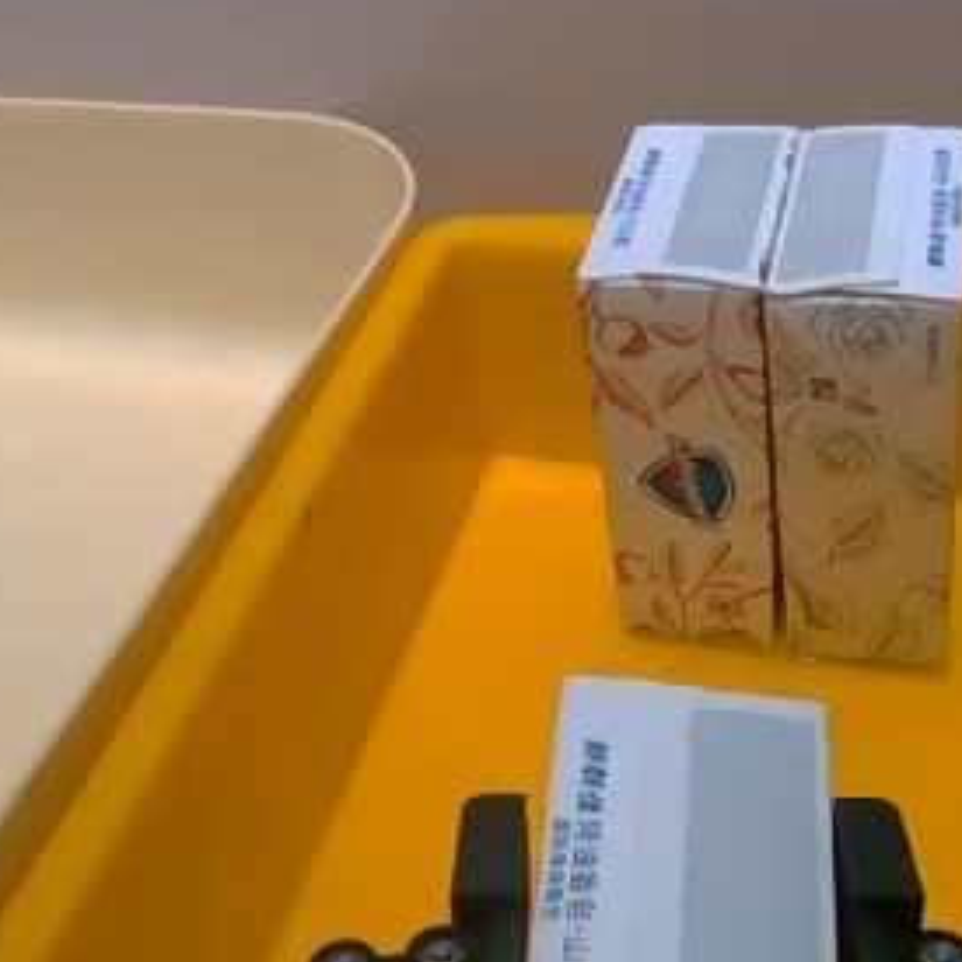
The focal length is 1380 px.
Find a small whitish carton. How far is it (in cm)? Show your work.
Location: (687, 921)
Edges: (538, 910), (835, 901)
Size in pixels = sqrt((835 - 538)^2 + (910 - 901)^2) = 297 px
True size: about 3.3 cm
Distance = focal length * true size / size in pixels = 1380 * 3.3 / 297 = 15.3 cm
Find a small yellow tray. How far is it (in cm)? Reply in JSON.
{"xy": [225, 823], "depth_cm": 24.6}
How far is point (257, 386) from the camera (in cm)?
40.8
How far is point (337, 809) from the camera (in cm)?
29.5
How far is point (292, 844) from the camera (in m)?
0.274
